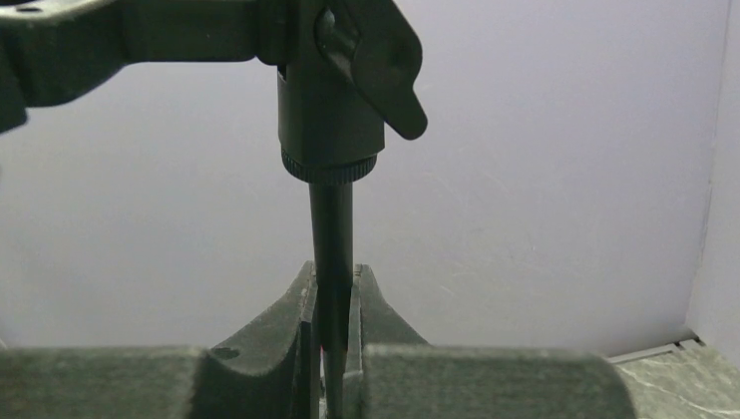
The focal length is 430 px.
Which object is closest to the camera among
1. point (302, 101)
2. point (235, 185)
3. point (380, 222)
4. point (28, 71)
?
point (28, 71)

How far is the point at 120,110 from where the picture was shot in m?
0.481

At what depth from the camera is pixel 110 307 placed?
588 millimetres

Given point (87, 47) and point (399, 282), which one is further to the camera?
point (399, 282)

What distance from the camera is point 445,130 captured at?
525 millimetres

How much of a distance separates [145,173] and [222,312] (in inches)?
8.75

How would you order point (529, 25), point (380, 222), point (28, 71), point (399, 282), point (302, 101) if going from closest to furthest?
point (28, 71), point (302, 101), point (529, 25), point (380, 222), point (399, 282)

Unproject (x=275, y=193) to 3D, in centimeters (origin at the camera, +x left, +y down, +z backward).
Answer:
(11.8, -2.0, -53.9)

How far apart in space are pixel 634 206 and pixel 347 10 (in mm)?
630

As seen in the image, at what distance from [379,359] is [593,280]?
692 mm

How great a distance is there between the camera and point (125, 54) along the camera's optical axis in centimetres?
7.8

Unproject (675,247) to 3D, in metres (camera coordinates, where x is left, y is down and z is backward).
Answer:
(-0.439, 0.055, -0.628)

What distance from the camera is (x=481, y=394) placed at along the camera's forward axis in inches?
1.24

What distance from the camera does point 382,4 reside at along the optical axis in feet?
0.262

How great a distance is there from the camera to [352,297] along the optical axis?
10.9 centimetres

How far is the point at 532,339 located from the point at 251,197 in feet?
1.546

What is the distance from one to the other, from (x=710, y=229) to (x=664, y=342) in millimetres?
205

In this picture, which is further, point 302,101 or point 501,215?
point 501,215

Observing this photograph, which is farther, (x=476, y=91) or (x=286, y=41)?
(x=476, y=91)

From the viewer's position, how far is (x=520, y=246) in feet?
1.971

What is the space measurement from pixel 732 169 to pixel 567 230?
0.673 feet

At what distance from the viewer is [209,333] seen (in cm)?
62.2

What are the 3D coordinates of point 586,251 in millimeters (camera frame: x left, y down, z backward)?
(-305, 60, -615)
